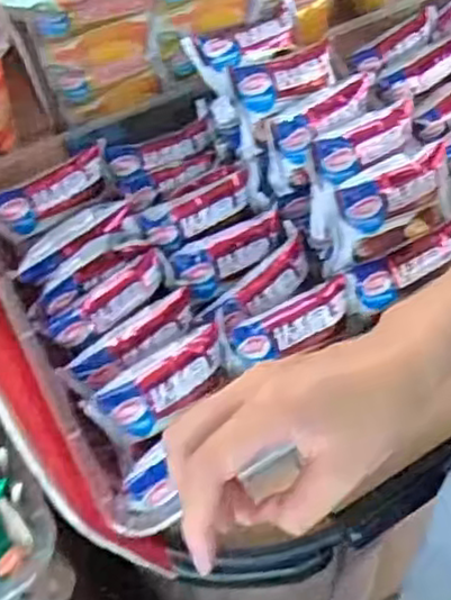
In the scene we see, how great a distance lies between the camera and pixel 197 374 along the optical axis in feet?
1.642

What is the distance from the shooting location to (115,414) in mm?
487

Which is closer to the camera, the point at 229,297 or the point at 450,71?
the point at 229,297

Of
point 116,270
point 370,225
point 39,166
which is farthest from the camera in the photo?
point 39,166

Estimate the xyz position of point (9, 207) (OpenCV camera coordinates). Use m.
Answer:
(-0.158, -0.070, 0.581)

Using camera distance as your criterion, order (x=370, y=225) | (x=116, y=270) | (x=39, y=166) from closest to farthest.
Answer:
(x=370, y=225) < (x=116, y=270) < (x=39, y=166)

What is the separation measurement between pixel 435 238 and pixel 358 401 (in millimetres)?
237

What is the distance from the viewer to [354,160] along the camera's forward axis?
20.28 inches

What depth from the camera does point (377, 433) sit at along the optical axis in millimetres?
340

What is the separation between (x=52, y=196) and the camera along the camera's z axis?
58.9cm

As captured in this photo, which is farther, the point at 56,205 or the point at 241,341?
the point at 56,205

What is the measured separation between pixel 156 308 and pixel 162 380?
0.060m

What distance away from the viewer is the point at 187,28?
22.93 inches

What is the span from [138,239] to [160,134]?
0.119m

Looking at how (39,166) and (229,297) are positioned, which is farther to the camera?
(39,166)

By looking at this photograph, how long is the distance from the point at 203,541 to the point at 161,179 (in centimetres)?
33.0

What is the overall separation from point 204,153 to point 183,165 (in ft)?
0.063

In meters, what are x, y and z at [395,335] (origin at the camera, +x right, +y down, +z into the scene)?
(0.079, 0.016, 0.357)

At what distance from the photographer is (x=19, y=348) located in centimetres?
49.9

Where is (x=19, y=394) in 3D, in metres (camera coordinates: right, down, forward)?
(-0.117, 0.052, 0.466)

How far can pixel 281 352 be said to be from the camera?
0.507 meters

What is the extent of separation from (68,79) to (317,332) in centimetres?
27.3

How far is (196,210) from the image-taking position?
0.562 m
